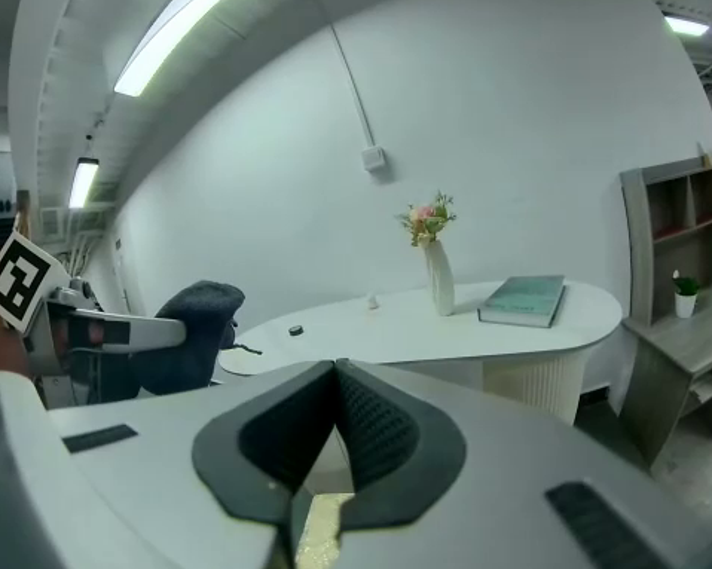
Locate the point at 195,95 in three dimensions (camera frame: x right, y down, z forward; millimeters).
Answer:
(-1228, -1429, 1120)

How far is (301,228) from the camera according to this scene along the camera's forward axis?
1067 mm

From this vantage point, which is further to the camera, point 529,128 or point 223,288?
point 529,128

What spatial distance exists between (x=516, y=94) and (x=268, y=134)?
47.22 inches

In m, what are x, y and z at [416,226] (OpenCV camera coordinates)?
(0.158, -0.145, 0.559)

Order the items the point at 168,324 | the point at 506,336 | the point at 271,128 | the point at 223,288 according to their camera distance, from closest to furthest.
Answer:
1. the point at 168,324
2. the point at 223,288
3. the point at 506,336
4. the point at 271,128

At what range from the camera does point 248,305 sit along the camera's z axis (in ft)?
4.318

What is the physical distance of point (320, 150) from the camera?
3.070ft

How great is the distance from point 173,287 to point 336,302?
162.8 cm

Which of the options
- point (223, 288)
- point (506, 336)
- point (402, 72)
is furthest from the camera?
point (402, 72)

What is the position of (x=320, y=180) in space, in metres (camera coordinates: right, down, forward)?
(-0.163, -0.484, 0.972)

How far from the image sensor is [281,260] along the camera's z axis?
1.153m

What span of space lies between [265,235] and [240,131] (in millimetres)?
680

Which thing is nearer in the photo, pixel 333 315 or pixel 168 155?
pixel 333 315

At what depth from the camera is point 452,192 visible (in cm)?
80.9

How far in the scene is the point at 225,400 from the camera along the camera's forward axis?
6.9 cm

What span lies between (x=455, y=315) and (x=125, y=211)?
3445 mm

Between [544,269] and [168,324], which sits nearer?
[168,324]

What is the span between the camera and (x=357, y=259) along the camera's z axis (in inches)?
39.76

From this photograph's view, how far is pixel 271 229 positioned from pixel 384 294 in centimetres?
68.1

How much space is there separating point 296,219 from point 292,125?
49.5 centimetres

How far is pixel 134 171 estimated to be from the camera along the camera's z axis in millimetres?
1635

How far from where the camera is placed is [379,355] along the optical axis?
1.689 feet
